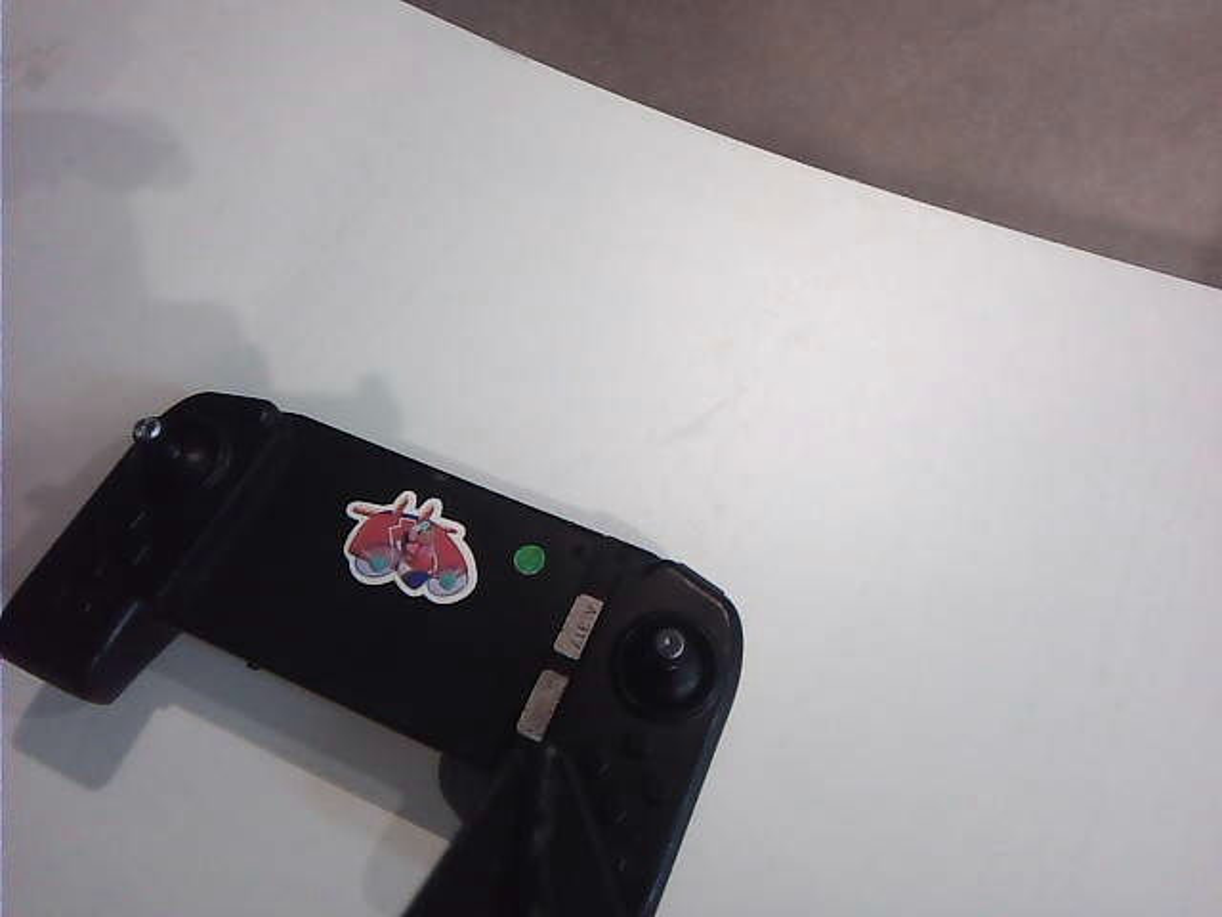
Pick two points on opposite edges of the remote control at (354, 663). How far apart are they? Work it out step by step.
True span ≈ 20.7 cm
Edge pixels: (54, 545), (695, 798)
Span in pixels = √((695 − 54)² + (798 − 545)²) = 689 px
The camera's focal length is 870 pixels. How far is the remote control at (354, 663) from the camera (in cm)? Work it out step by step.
Distance from the camera = focal length × true span ÷ span in pixels = 870 × 20.7 ÷ 689 = 26.1 cm
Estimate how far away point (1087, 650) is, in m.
0.27
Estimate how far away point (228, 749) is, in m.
0.29
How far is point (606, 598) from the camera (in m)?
0.26
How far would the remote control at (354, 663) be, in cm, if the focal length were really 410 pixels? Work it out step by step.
Distance from the camera = focal length × true span ÷ span in pixels = 410 × 20.7 ÷ 689 = 12.3 cm
